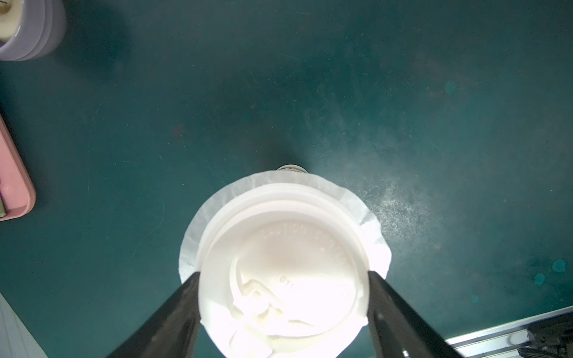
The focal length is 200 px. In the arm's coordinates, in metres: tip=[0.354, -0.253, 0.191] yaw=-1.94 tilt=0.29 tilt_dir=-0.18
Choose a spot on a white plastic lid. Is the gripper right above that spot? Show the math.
White plastic lid: at (283, 257)
Where the gripper would land: (284, 287)
Gap right in the picture ≈ 0.000 m
Gap up in the picture ≈ 0.016 m
Picture right, in the arm's axes = (cos(yaw), sin(yaw)) = (cos(-1.94), sin(-1.94)) = (-0.361, -0.933)
Picture up, in the arm's axes = (-sin(yaw), cos(yaw)) = (0.933, -0.361)
Move = gap right × picture right + gap up × picture up = 0.000 × (-0.361, -0.933) + 0.016 × (0.933, -0.361) = (0.015, -0.006) m
Goal = tip + move = (0.354, -0.253) + (0.015, -0.006) = (0.369, -0.259) m
Distance to move = √(0.015² + (-0.006)²) = 0.016 m
Lined up (within 0.02 m)? 0.016 < 0.02, so yes
